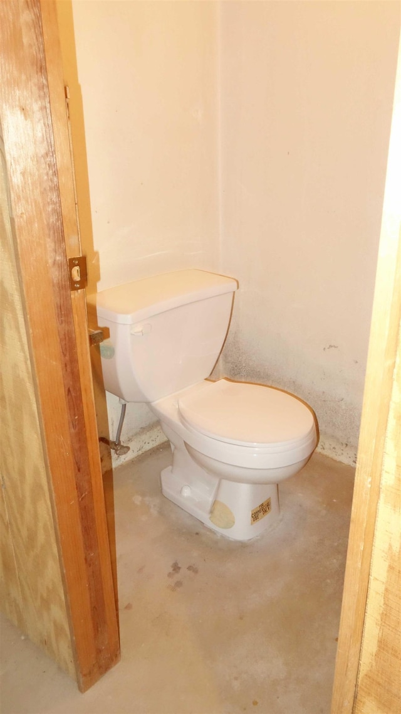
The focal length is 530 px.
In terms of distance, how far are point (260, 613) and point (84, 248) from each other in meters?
1.26

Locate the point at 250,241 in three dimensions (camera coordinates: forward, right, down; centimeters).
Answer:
(215, 20, -47)

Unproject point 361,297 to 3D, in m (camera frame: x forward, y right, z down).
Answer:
(1.87, 0.56, -0.21)

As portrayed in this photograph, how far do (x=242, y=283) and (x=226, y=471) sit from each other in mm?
903

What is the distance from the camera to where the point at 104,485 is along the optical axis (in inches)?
80.6

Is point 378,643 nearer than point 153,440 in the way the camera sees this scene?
Yes

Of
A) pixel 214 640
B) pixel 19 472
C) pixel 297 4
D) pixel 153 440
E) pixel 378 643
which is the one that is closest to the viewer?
pixel 378 643

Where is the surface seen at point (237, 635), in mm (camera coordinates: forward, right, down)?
(1461, 102, 763)

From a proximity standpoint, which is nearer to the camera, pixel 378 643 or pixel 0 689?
pixel 378 643

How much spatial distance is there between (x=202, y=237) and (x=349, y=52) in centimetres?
83

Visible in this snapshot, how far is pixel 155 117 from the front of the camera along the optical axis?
6.12ft

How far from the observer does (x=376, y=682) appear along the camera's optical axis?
0.73 meters

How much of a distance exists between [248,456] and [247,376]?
33.4 inches

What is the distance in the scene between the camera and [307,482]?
2076 millimetres

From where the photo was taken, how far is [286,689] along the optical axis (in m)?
1.32

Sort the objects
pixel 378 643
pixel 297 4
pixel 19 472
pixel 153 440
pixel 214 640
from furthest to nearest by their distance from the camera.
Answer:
1. pixel 153 440
2. pixel 297 4
3. pixel 214 640
4. pixel 19 472
5. pixel 378 643

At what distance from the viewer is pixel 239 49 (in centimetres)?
196

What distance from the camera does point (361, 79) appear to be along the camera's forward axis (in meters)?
1.66

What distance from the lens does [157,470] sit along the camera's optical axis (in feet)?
7.07

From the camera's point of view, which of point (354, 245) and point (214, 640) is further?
point (354, 245)

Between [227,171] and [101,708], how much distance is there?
6.04 feet

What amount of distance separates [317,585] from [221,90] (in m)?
1.80

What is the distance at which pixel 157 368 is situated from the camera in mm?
1766
